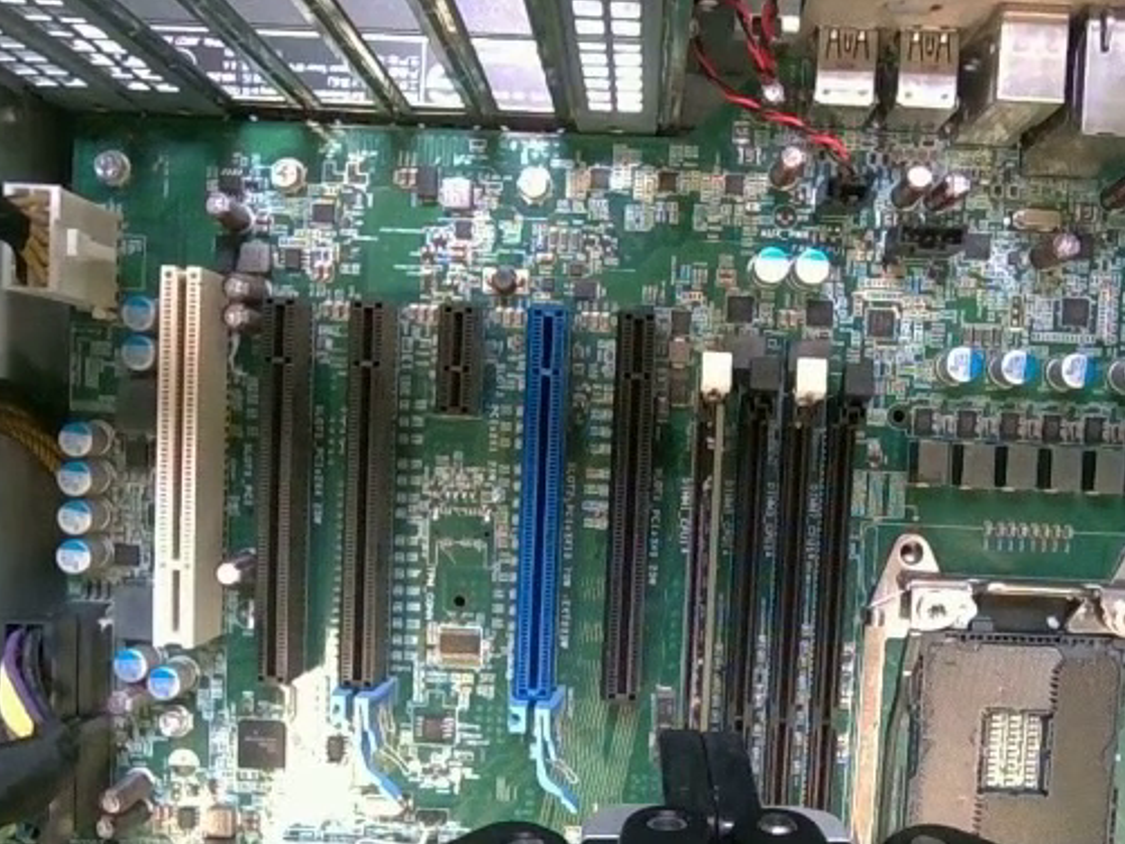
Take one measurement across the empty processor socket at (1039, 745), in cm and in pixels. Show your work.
True size ≈ 4.9 cm
Edges: (913, 734), (1114, 753)
Size in the image = √((1114 - 913)² + (753 - 734)²) = 202 px
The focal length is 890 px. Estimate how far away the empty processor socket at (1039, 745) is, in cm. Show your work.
Depth = focal length · true size / size in the image = 890 · 4.9 / 202 = 21.6 cm
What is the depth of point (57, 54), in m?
0.177
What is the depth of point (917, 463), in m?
0.206
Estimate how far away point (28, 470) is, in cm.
20.4
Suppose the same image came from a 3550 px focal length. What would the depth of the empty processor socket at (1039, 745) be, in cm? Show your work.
Depth = focal length · true size / size in the image = 3550 · 4.9 / 202 = 86.1 cm
